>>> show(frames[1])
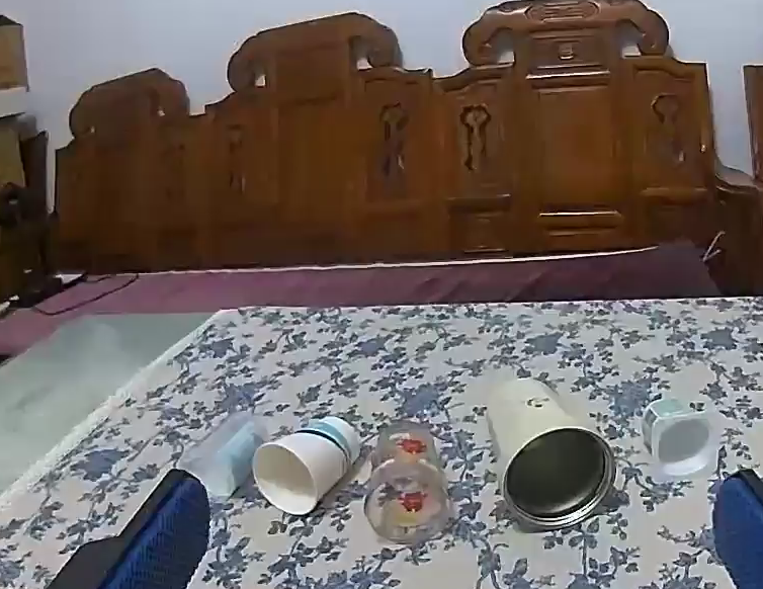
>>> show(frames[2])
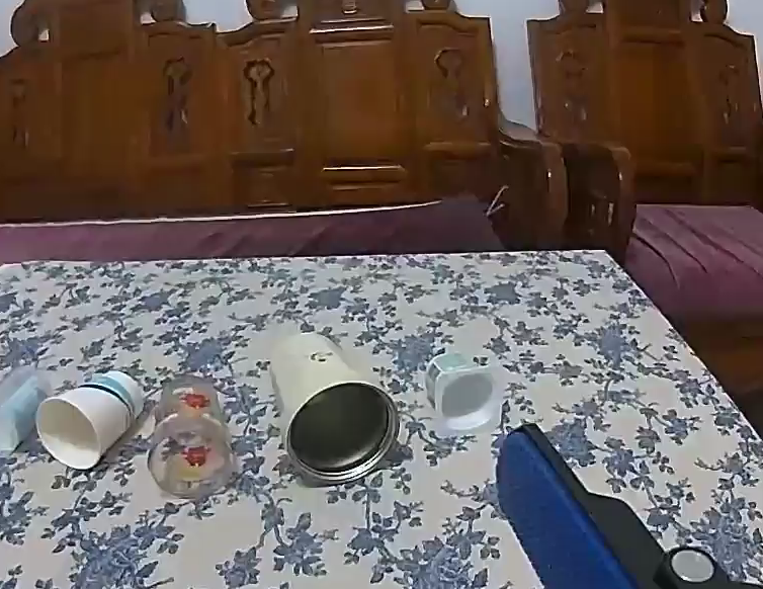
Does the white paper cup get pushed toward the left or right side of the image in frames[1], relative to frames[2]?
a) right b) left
a)

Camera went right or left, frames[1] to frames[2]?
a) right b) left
a)

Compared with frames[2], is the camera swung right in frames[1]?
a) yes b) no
b)

